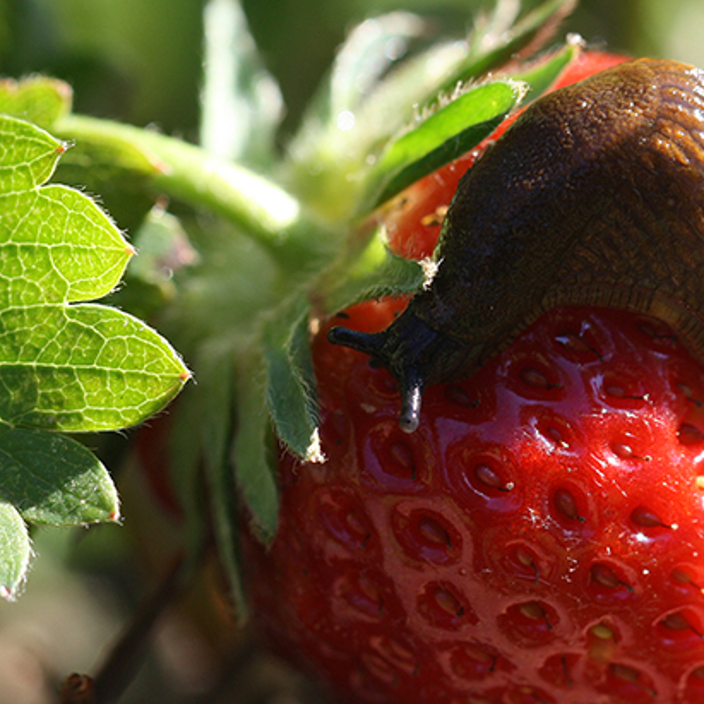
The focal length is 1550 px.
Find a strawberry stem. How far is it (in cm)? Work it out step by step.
Position in the image: (197, 178)
Edge pixels: (62, 117), (304, 226)
Size in pixels = sqrt((304 - 62)^2 + (226 - 117)^2) = 265 px
Actual size ≈ 1.4 cm
Distance from the camera = focal length * actual size / size in pixels = 1550 * 1.4 / 265 = 8.2 cm
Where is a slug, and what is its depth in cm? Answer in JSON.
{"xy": [648, 240], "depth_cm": 6.8}
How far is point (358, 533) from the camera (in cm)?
7.4
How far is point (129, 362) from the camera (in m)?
0.067
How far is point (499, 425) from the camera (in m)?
0.071
